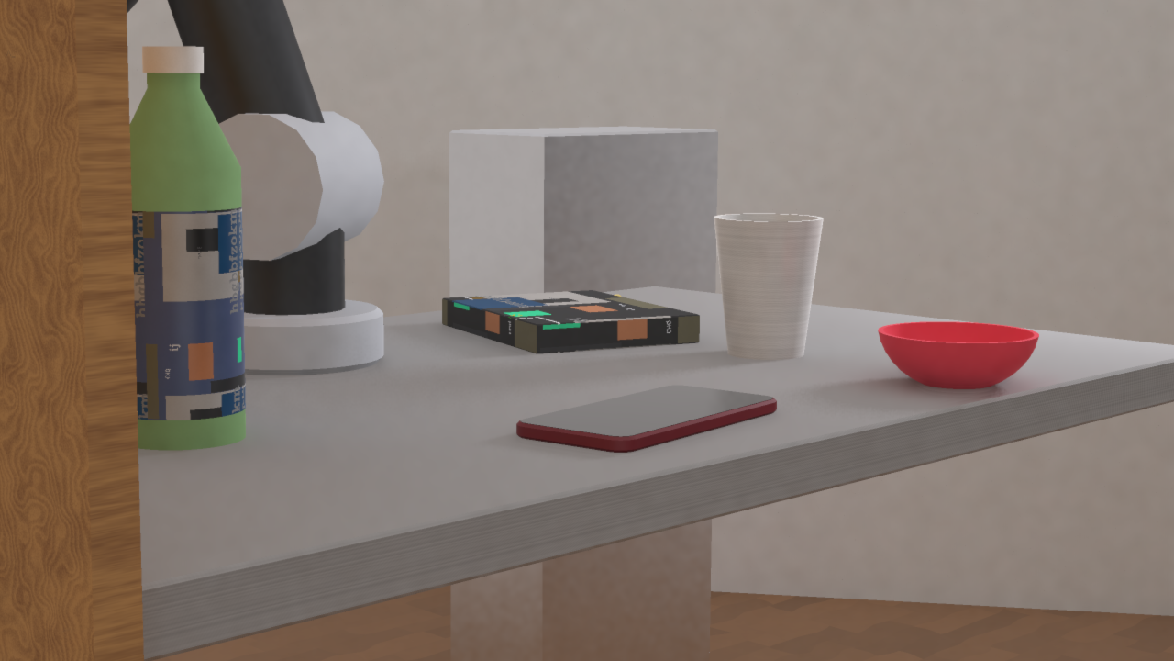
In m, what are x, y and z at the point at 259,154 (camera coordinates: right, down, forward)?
(-0.202, -0.108, 1.151)

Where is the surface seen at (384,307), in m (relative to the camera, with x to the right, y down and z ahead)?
(-0.431, -0.050, 3.980)

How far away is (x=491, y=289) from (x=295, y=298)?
1.820 meters

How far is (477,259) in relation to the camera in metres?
3.014

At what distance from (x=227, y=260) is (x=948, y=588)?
311.7 cm

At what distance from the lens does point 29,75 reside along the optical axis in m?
0.658

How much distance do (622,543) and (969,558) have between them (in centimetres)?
104.2

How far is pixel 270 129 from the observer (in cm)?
114.6

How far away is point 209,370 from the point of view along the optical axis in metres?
0.933

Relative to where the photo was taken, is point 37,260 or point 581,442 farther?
point 581,442

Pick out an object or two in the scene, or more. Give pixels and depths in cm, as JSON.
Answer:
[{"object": "bottle", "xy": [185, 262], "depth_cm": 92.0}, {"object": "cup", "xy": [767, 282], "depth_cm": 122.6}]

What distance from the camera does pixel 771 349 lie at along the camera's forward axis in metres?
1.237

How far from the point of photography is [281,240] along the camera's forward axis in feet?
3.786

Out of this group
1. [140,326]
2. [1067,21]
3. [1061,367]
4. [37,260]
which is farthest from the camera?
[1067,21]

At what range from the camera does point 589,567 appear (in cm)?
305.2

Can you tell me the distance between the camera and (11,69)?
0.666m

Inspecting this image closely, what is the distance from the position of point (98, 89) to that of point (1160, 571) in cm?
345.3

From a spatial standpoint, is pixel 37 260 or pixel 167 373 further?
pixel 167 373
